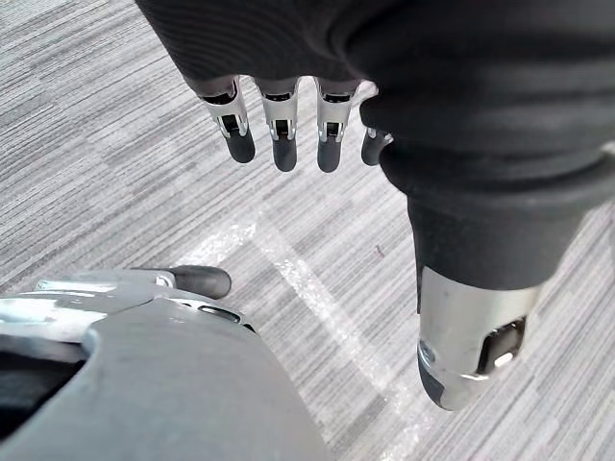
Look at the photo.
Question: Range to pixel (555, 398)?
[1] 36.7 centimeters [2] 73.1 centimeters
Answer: [2]

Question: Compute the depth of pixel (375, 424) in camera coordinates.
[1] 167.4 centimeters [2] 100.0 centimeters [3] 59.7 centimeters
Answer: [3]

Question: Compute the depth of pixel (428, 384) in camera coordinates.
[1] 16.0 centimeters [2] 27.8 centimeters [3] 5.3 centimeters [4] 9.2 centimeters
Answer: [4]

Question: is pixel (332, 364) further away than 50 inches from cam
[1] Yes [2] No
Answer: [2]

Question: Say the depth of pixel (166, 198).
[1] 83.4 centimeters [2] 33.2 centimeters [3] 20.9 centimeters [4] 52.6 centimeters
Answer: [4]

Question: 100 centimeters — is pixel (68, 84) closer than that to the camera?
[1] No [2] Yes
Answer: [2]

